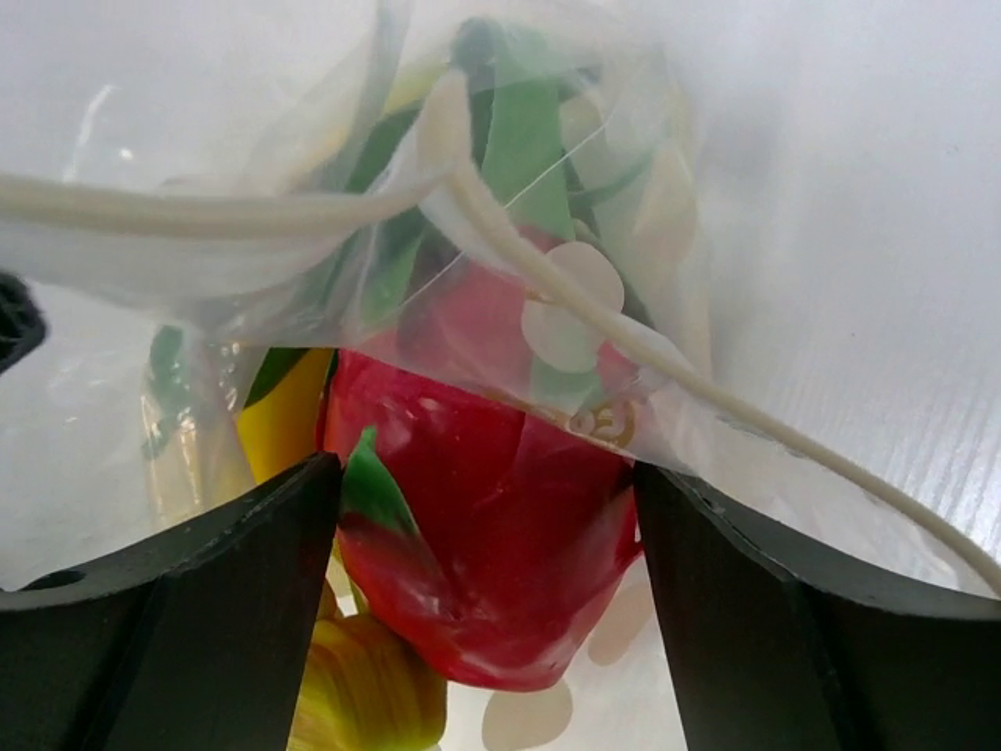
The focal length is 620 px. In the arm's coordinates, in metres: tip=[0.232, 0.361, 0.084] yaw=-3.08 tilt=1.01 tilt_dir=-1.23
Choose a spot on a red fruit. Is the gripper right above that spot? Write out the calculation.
Red fruit: at (485, 546)
Spot straight below the gripper: (485, 463)
Offset right in the image ~ 0.009 m
Offset up in the image ~ -0.015 m
Image right, in the arm's axes = (cos(yaw), sin(yaw)) = (cos(-3.08), sin(-3.08)) = (-0.998, -0.062)
Image up, in the arm's axes = (-sin(yaw), cos(yaw)) = (0.062, -0.998)
Move = offset right * image right + offset up * image up = 0.009 * (-0.998, -0.062) + (-0.015) * (0.062, -0.998) = (-0.010, 0.014) m
New position = tip + move = (0.232, 0.361) + (-0.010, 0.014) = (0.222, 0.375) m
Length of the move = sqrt((-0.010)**2 + 0.014**2) = 0.017 m
Lined up (within 0.02 m)? 0.017 < 0.02, so yes
